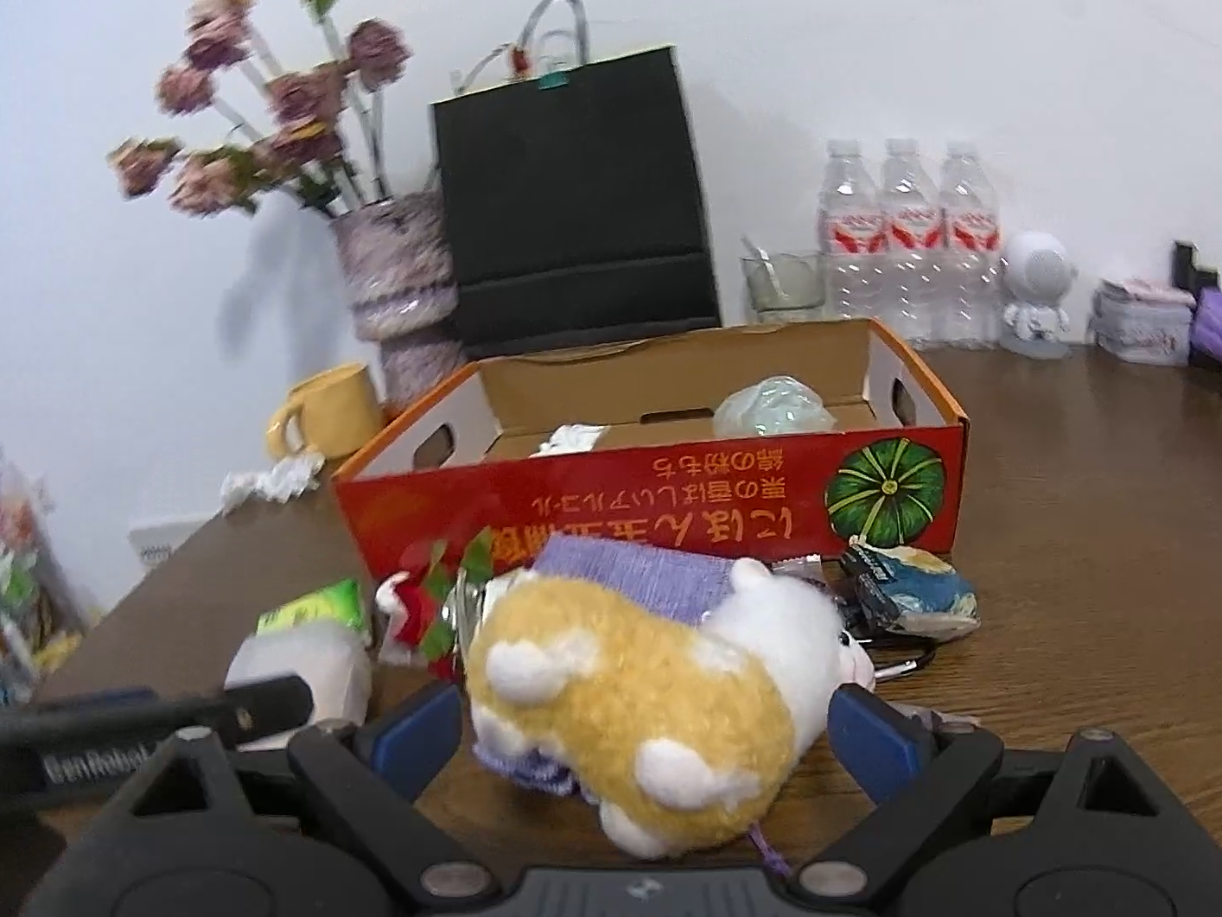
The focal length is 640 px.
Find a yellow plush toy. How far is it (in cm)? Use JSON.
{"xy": [686, 729], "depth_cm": 16.1}
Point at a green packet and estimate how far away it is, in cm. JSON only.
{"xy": [340, 600], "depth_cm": 31.7}
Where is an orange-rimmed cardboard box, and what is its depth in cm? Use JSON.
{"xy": [643, 463], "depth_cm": 29.5}
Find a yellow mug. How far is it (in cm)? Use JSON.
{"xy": [335, 412], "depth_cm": 58.7}
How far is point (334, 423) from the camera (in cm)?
59.0
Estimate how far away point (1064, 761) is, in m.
0.075
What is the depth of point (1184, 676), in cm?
19.9
